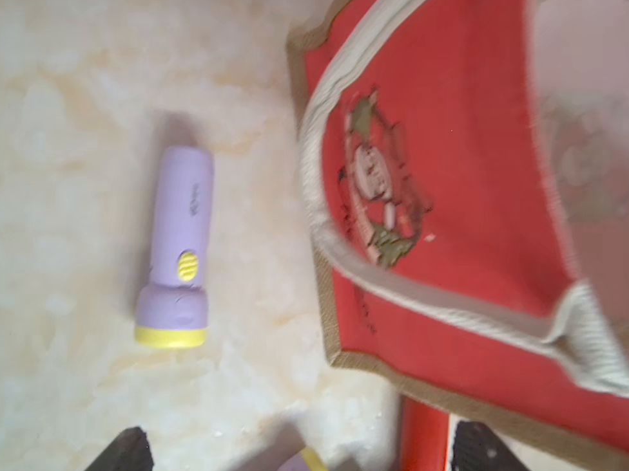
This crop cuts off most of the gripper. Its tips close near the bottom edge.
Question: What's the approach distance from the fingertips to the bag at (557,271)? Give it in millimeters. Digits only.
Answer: 53

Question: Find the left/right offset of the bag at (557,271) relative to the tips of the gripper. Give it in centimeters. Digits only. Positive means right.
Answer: 8.3

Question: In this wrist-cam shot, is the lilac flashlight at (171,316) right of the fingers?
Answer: no

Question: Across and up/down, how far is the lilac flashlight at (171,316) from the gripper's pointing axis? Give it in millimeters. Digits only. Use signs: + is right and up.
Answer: -82, -93

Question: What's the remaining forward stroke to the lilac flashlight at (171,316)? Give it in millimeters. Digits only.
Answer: 157

